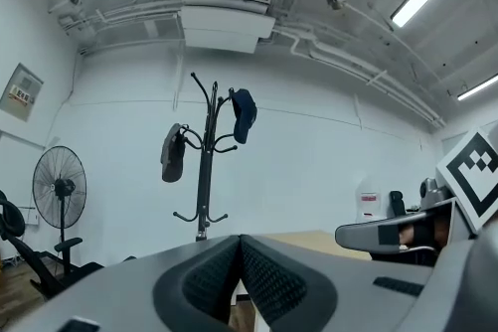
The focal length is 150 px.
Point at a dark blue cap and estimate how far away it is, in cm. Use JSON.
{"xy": [242, 113], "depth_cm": 68.5}
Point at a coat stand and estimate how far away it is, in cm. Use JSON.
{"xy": [207, 159], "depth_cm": 70.2}
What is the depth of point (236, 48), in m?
1.715
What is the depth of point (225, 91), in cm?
176.4
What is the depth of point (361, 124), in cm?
203.5
